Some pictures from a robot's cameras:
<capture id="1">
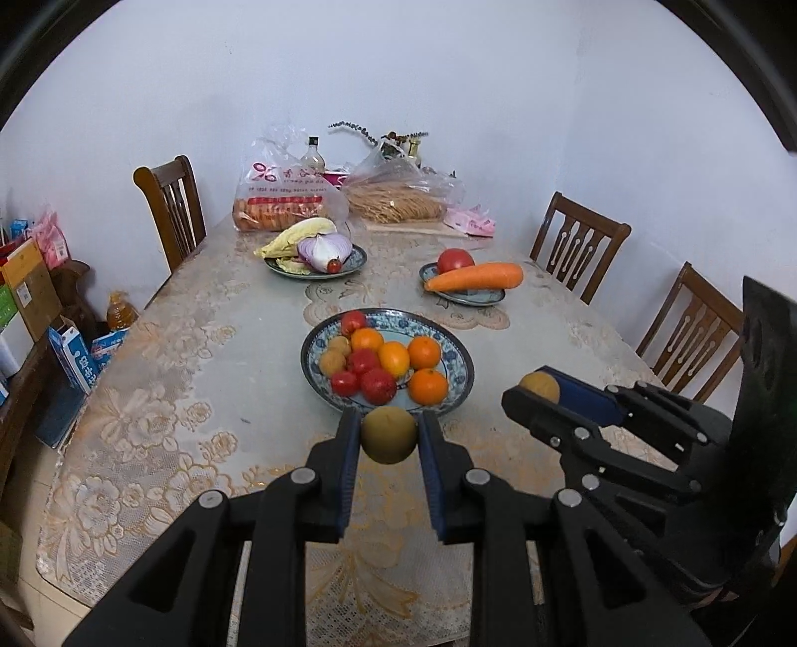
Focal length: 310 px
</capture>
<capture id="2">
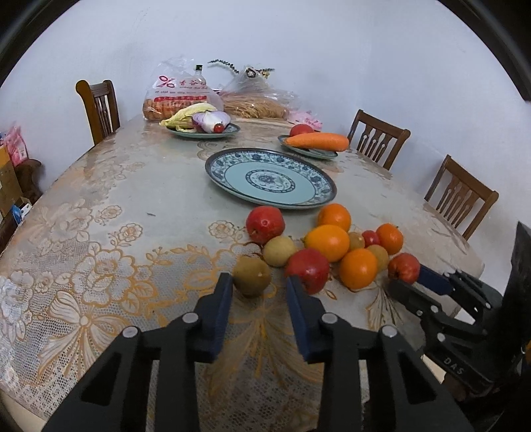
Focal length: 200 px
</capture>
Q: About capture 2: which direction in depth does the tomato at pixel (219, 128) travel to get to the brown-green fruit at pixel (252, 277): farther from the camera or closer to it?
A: closer
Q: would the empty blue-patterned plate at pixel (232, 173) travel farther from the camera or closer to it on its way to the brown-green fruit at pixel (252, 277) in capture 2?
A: closer
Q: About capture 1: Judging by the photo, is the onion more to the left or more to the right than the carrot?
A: left
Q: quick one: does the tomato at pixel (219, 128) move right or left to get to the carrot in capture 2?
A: right
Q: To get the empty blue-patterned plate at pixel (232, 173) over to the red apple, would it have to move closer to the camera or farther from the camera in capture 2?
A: closer
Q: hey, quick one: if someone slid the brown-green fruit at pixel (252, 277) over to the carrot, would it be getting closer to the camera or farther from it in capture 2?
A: farther
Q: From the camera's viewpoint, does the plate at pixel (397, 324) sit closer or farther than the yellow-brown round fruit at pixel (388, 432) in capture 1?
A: farther
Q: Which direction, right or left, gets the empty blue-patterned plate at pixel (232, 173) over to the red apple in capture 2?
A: right
